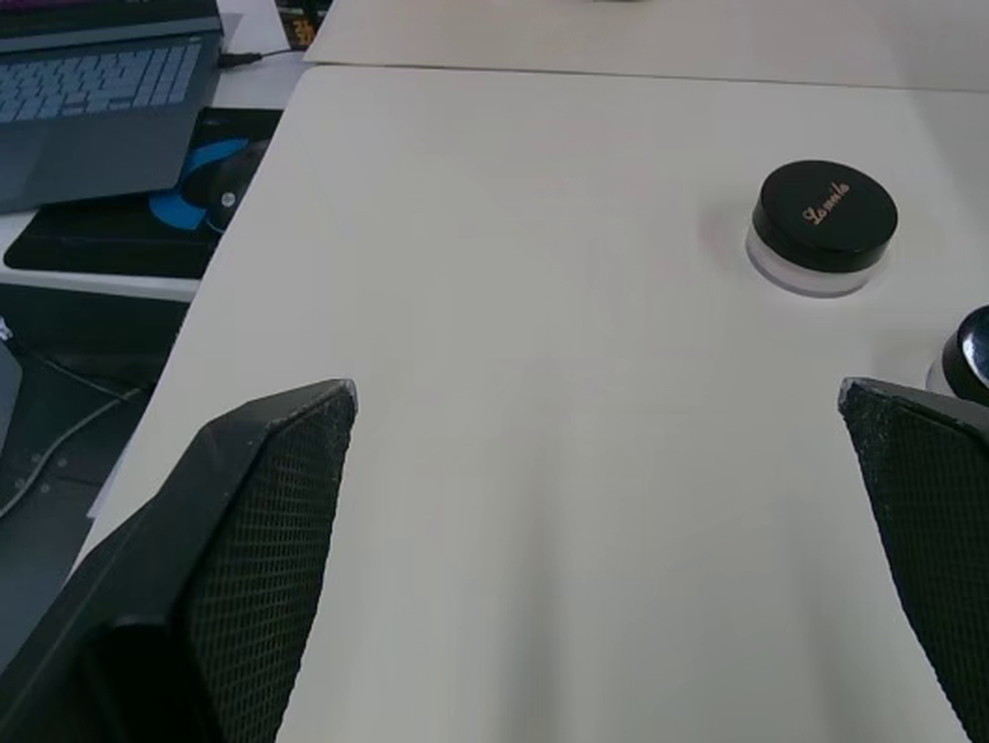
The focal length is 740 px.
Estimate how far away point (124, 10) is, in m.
0.685
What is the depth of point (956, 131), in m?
0.355
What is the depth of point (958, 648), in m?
0.074
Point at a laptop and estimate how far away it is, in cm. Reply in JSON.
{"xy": [68, 51], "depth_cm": 68.5}
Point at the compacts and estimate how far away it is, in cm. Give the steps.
Position in the image: (827, 226)
Opposite edges: (790, 291), (848, 167)
Apparent size = √((848 − 790)² + (291 − 167)²) = 137 px
Physical size ≈ 5.5 cm
Distance = focal length × physical size ÷ apparent size = 740 × 5.5 ÷ 137 = 29.7 cm
